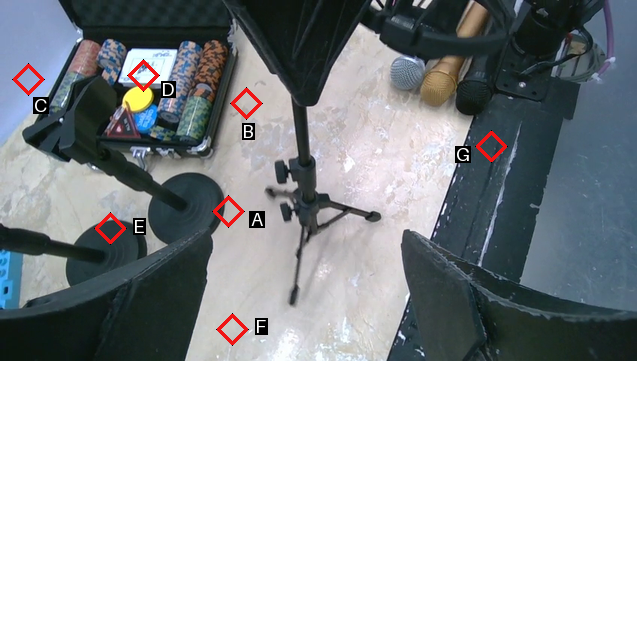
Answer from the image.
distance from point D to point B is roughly 18.3 centimetres
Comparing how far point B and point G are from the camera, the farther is point B.
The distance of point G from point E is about 55.2 centimetres.
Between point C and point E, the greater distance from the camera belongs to point C.
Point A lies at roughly 46.1 centimetres from the camera.
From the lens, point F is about 40.4 centimetres away.
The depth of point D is 53.6 centimetres.
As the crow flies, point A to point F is 15.6 centimetres.
